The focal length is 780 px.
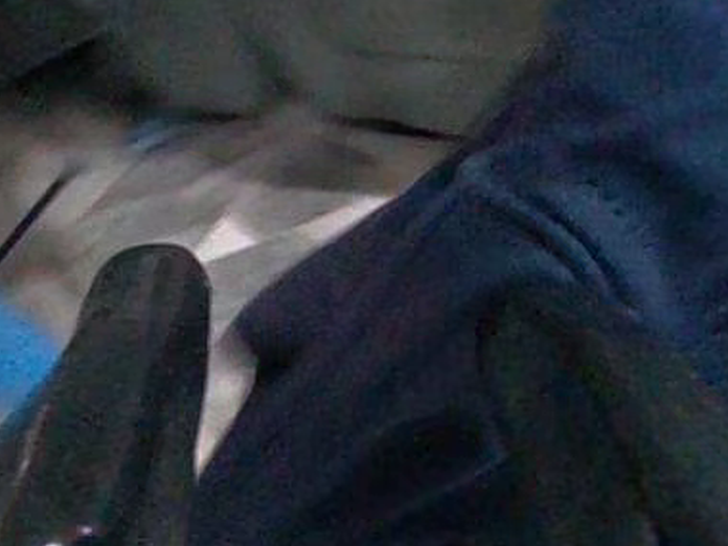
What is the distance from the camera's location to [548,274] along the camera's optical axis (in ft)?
0.31

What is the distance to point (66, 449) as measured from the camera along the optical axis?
5.8 centimetres

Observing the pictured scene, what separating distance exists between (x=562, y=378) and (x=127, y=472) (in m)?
0.04

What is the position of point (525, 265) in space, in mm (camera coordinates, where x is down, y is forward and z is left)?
(-1, 96, -19)

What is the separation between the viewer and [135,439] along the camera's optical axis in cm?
6.1

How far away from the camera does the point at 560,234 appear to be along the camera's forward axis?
98mm

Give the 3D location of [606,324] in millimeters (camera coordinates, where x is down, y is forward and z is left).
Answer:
(5, 81, -24)

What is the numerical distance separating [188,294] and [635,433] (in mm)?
48

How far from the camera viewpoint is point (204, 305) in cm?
9.1

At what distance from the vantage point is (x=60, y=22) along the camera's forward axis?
0.81 metres

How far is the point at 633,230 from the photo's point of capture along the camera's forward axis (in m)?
0.10

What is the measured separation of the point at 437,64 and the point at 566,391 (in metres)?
0.94

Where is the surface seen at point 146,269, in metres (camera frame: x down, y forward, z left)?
(0.000, 0.091, 0.026)

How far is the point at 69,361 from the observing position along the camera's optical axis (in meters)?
0.07

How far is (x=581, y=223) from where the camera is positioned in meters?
0.10
